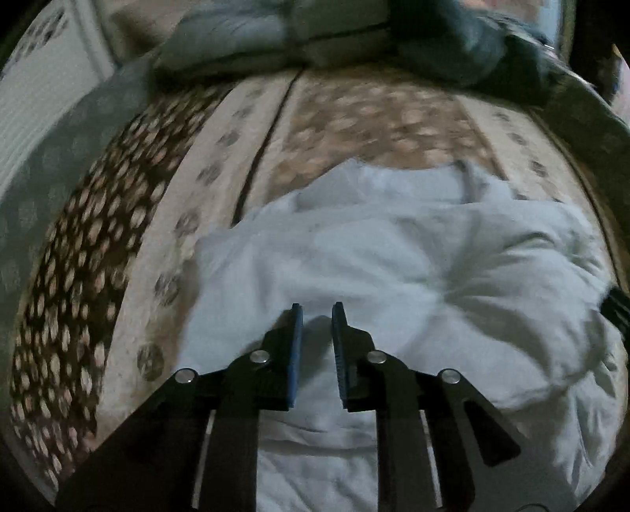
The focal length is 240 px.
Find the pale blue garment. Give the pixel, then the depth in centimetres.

(394, 268), 16 centimetres

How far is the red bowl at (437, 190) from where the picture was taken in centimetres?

I don't see a red bowl.

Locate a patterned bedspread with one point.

(347, 118)

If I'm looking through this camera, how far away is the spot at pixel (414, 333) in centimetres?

14 centimetres

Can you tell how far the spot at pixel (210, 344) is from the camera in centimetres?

12 centimetres

